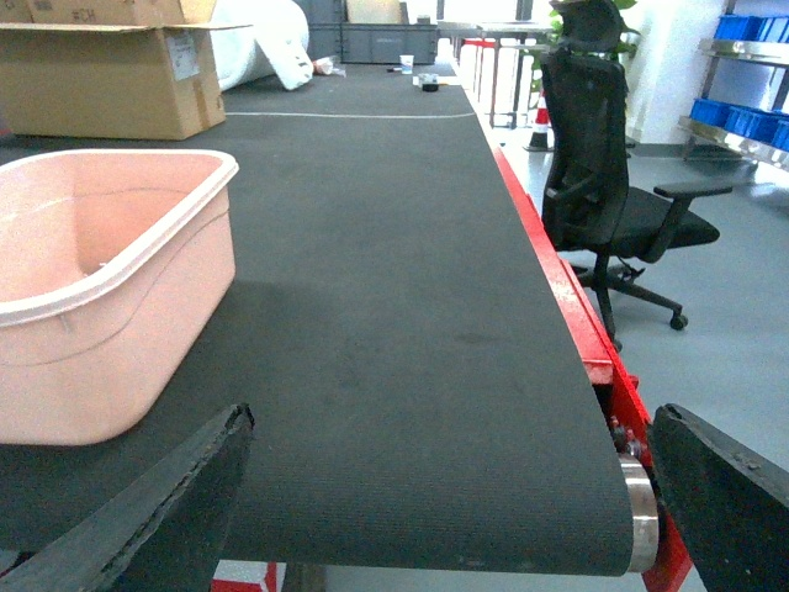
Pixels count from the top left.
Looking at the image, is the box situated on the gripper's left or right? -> I'd say left.
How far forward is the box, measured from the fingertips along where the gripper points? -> About 197 millimeters.
